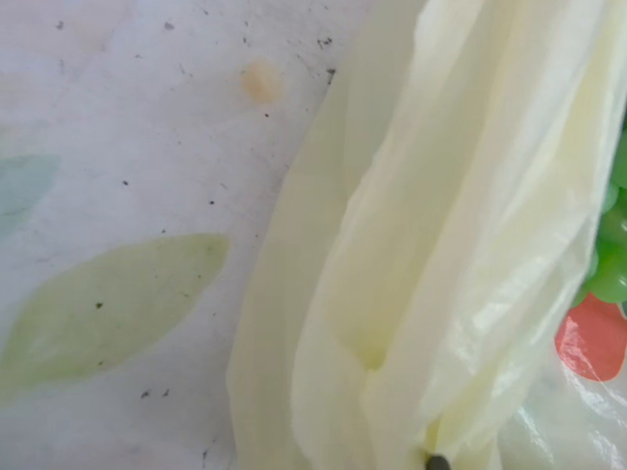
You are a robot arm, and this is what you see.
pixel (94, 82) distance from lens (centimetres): 14.1
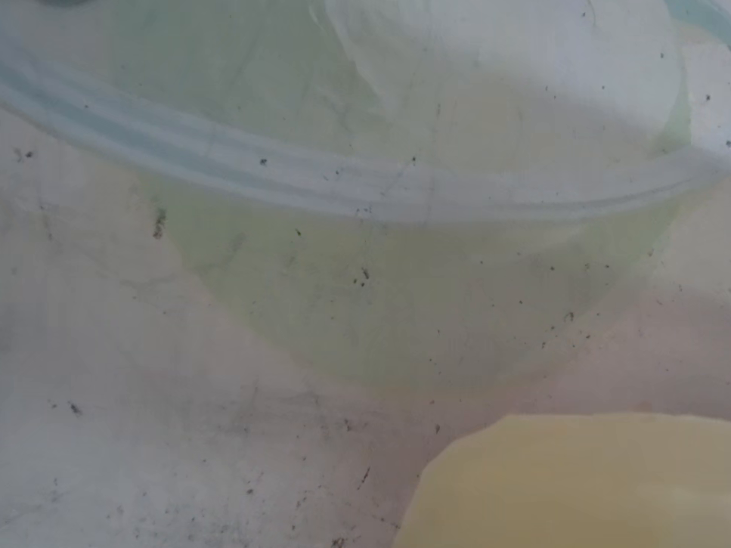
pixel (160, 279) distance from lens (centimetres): 16.7
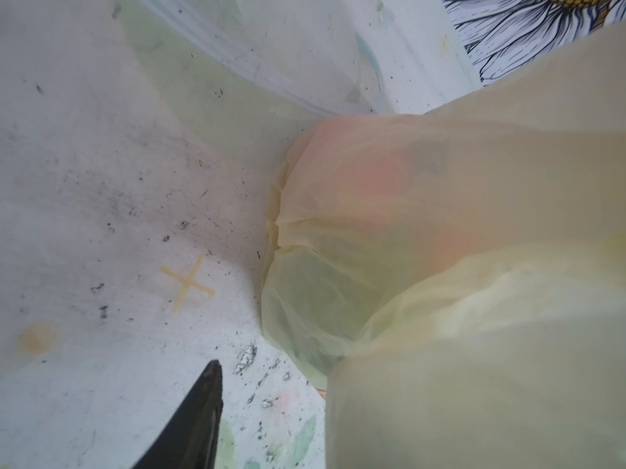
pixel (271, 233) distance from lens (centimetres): 17.6
